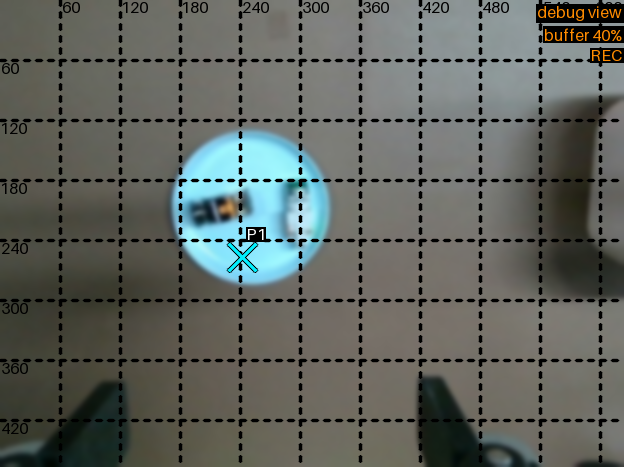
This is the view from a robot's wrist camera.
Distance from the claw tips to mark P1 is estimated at 44.8 centimeters.
